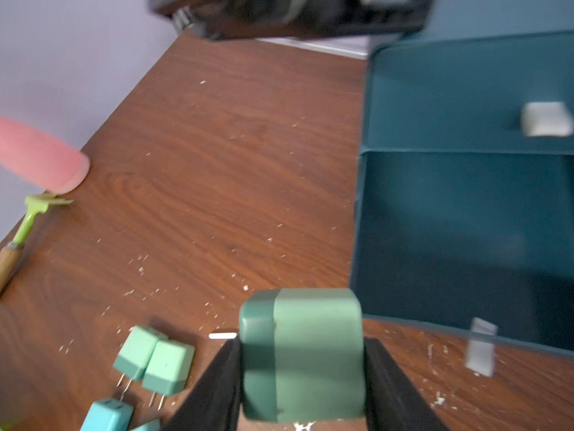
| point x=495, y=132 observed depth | 14.0 centimeters |
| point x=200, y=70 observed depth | 55.1 centimeters |
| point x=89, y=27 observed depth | 48.8 centimeters |
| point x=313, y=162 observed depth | 38.9 centimeters |
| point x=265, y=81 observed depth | 49.0 centimeters |
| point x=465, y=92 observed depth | 11.4 centimeters |
